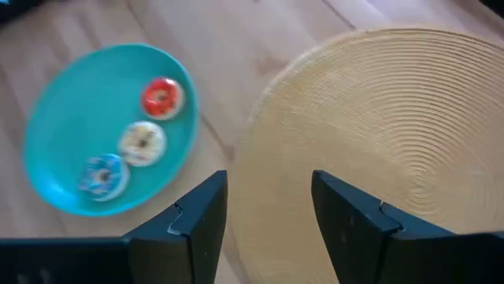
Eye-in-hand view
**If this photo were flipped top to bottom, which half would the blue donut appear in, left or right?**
Left.

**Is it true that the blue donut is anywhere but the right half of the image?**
Yes.

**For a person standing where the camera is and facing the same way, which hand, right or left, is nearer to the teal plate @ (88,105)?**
Left.

